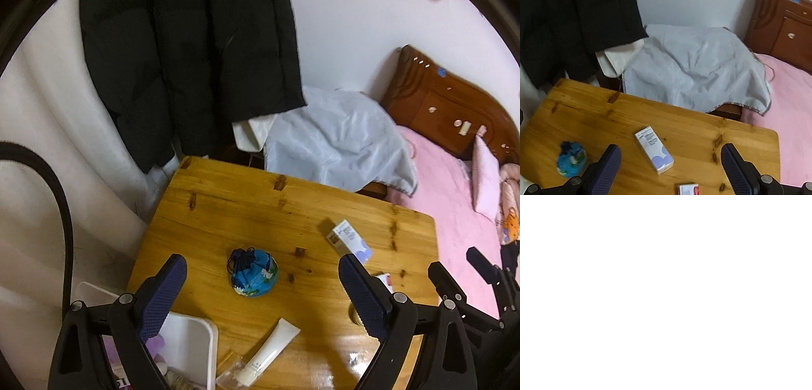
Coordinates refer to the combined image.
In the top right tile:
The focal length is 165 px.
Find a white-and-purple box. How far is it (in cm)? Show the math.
Position in the image: (654, 149)
Edges: (646, 155), (663, 144)
Size in pixels = √((663 - 646)² + (155 - 144)²) = 20 px
Real size ≈ 3.6 cm
Distance = focal length · real size / size in pixels = 165 · 3.6 / 20 = 29.7 cm
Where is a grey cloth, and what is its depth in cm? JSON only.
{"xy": [695, 65], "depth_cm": 58.9}
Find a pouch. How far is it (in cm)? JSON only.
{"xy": [571, 159], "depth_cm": 25.8}
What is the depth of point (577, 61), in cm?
49.0
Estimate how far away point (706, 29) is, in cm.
67.6
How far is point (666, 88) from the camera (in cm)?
57.4
